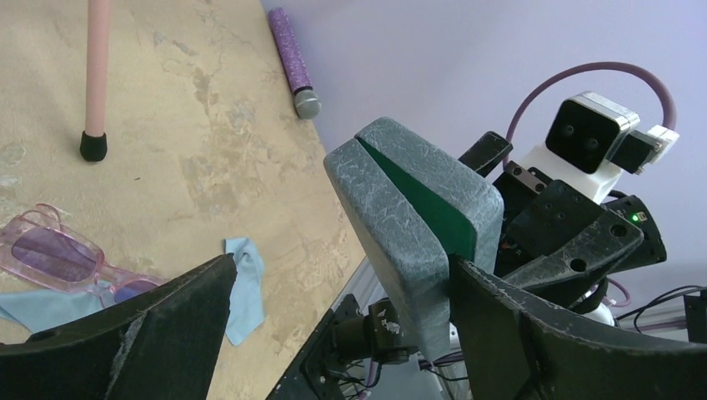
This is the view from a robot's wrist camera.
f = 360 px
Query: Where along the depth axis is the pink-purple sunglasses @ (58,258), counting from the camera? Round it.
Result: I'd say 26cm.
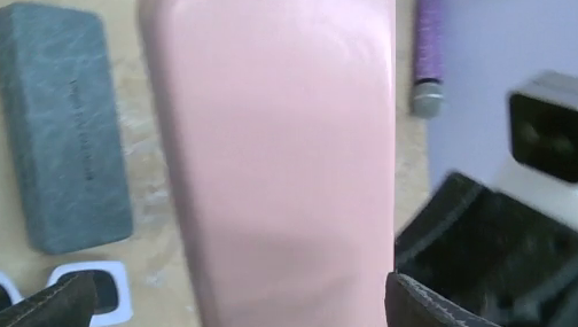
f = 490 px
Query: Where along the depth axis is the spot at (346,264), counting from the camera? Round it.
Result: I'd say 16cm.
